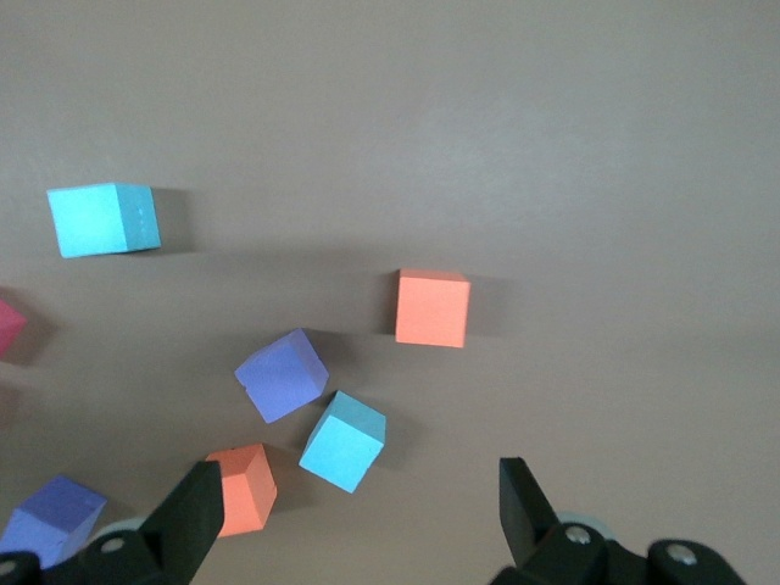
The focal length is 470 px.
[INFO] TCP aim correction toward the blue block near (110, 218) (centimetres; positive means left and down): +23.4, -9.7
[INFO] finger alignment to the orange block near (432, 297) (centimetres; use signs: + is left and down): -4.7, -2.8
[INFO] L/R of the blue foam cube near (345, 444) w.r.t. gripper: left
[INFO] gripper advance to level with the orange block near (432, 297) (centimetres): 25.1
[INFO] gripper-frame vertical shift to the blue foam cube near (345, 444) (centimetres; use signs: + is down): +11.2
